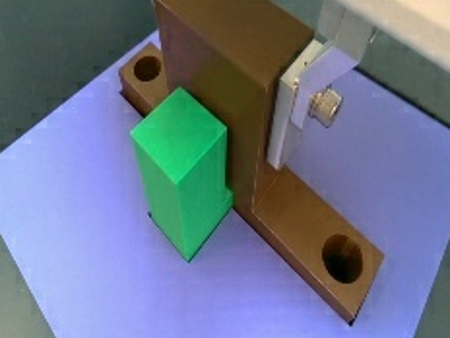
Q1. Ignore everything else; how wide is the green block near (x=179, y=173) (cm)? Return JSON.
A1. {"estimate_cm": 6.1}

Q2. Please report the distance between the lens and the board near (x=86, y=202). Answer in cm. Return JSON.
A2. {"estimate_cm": 17.7}

